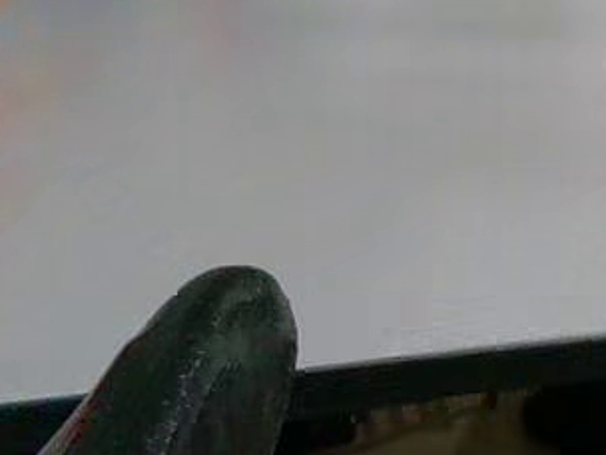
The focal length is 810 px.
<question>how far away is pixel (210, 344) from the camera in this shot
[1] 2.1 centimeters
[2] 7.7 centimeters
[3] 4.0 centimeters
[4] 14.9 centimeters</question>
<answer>2</answer>
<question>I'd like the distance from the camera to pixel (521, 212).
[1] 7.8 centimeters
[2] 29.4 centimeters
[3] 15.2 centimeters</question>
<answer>2</answer>
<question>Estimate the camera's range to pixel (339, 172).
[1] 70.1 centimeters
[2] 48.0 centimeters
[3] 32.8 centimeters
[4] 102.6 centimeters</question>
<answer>3</answer>
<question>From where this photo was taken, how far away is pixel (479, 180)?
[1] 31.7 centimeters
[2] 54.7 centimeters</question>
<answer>1</answer>
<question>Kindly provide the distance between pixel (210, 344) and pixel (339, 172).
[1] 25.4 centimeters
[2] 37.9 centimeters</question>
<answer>1</answer>
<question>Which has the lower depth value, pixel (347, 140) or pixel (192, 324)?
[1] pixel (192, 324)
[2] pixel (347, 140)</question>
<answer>1</answer>
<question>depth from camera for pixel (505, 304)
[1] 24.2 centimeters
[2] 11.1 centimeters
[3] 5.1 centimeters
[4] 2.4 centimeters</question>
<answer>1</answer>
